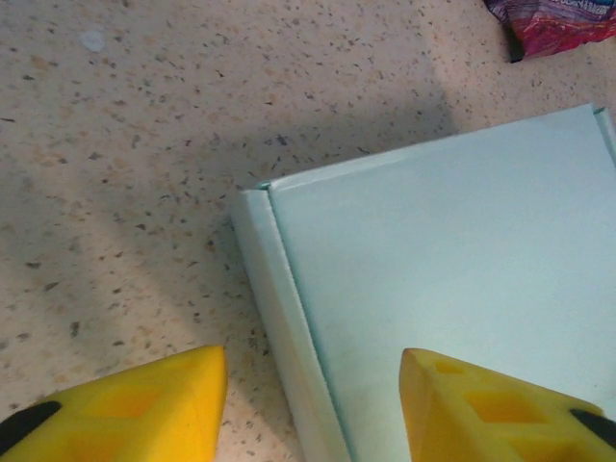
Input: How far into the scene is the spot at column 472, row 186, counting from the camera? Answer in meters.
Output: 0.126
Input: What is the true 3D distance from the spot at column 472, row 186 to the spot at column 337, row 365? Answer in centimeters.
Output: 7.4
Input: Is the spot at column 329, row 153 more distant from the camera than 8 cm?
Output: Yes
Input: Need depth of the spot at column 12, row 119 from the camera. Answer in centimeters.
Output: 11.1
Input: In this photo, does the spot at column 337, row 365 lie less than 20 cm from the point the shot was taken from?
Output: Yes
